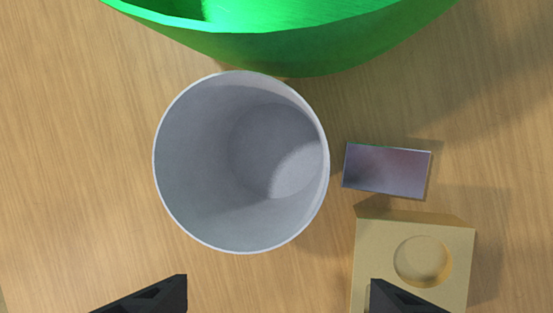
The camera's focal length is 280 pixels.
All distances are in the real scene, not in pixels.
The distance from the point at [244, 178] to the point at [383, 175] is 9.5cm.
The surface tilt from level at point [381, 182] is 0°.
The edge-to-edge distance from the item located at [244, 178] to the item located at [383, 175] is 1.4cm.
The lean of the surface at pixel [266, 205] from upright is 4°.
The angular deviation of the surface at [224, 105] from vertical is 3°.
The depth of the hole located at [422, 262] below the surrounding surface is 0.7cm.
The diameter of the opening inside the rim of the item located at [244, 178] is 7.6cm.
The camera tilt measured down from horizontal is 79°.
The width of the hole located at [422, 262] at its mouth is 3.2cm.
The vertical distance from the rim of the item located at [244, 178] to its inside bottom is 8.2cm.
